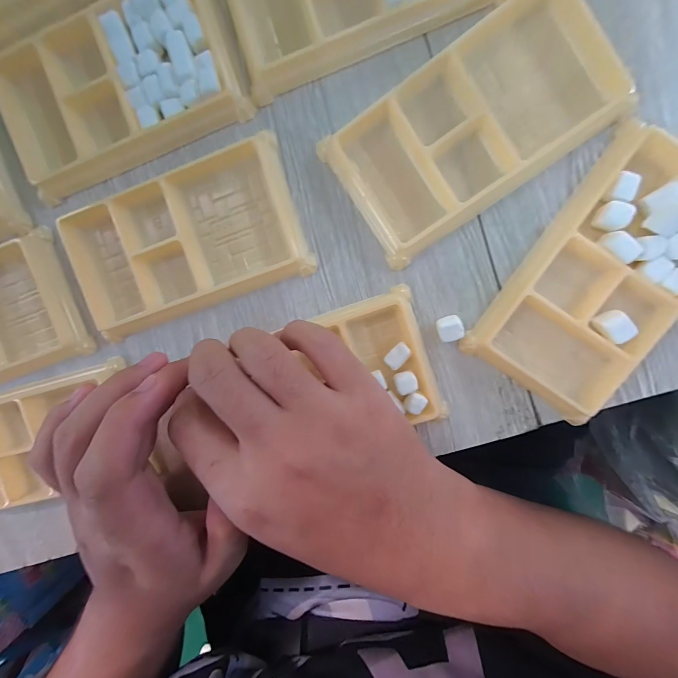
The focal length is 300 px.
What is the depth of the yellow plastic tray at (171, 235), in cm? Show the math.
Edge pixels: (75, 276), (292, 201)
True size: about 13.1 cm
Size in the image = sqrt((292 - 75)^2 + (276 - 201)^2) = 230 px
Depth = focal length * true size / size in the image = 300 * 13.1 / 230 = 17.1 cm
